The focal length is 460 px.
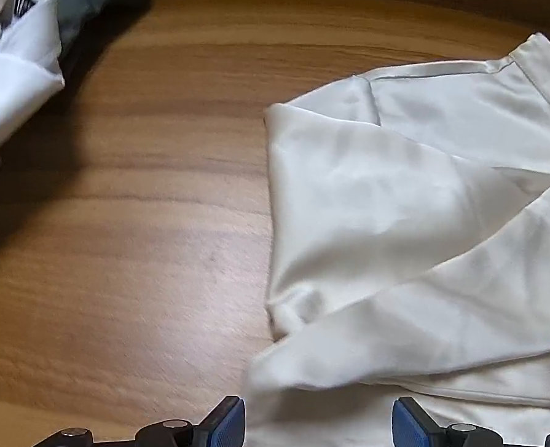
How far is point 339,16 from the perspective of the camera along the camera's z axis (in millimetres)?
331

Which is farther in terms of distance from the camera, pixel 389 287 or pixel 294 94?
pixel 294 94

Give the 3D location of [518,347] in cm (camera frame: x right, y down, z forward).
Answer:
(10.8, 5.3, 18.0)

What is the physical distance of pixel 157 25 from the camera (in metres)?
0.328

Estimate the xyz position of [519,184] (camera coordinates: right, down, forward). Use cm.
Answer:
(13.6, -2.6, 23.5)

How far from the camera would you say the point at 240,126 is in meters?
0.264

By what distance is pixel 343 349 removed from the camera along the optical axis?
176 millimetres

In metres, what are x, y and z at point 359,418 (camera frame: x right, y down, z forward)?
(0.033, 0.077, 0.170)

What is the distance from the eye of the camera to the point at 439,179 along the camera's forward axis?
0.234 metres

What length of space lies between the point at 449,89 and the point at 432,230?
116mm

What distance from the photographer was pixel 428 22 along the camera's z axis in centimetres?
33.2

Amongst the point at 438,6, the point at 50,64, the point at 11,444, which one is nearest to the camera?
the point at 11,444

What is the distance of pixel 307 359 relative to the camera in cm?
17.4

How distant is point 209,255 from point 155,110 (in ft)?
0.363

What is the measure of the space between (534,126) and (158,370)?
0.264 meters

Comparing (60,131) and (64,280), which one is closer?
(64,280)

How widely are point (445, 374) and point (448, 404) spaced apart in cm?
1.3

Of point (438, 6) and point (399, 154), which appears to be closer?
point (399, 154)

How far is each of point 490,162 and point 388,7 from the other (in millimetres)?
176

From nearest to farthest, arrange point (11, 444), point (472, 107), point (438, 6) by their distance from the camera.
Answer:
point (11, 444) → point (472, 107) → point (438, 6)

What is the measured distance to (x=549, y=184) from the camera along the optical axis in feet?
0.767

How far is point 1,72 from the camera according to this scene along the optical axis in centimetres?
20.0

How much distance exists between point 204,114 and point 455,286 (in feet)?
0.565
